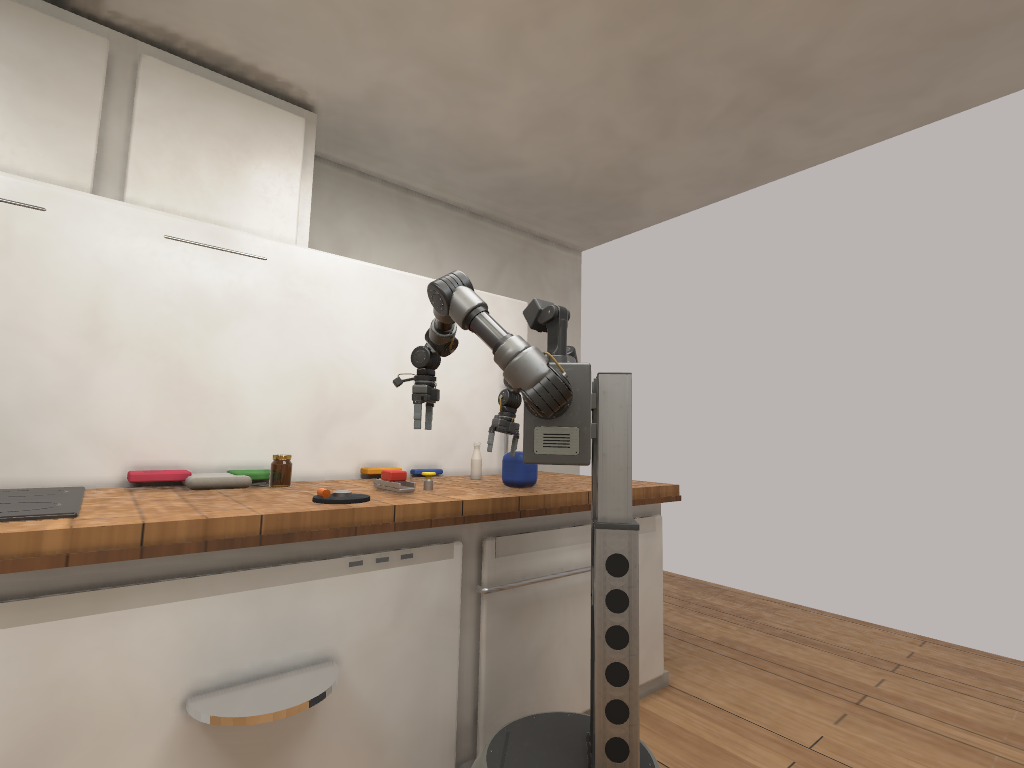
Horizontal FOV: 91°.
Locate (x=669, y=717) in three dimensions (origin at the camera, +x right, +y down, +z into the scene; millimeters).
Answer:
(646, 1368, 2057)

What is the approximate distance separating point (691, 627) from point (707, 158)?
2.745m

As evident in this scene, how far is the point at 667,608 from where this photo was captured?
3.399 meters

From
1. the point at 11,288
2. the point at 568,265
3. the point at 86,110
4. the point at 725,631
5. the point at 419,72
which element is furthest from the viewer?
the point at 568,265

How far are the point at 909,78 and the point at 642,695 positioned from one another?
2.892 m

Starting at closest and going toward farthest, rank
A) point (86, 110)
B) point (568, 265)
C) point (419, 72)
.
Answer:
point (86, 110) < point (419, 72) < point (568, 265)

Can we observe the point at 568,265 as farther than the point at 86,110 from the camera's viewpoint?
Yes

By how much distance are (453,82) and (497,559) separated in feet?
6.594

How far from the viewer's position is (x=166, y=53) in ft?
6.677

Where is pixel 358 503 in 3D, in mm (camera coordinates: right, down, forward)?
(-458, 356, 1495)

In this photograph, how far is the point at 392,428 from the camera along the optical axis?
2.423m

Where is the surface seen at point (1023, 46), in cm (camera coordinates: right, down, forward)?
(198.4, -130.9, 194.5)

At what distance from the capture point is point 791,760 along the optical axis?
1795 mm

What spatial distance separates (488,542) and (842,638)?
2.540 metres

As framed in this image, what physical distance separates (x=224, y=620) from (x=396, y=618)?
0.467 m

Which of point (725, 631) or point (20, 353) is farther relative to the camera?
point (725, 631)

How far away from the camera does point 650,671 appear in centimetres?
223.1

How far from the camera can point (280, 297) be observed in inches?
84.22

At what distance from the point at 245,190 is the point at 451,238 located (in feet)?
4.726

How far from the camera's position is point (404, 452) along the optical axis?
2.455 m

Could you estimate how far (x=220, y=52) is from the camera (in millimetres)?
2072

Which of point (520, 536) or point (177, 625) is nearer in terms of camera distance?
point (177, 625)

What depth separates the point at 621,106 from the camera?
234.9 centimetres
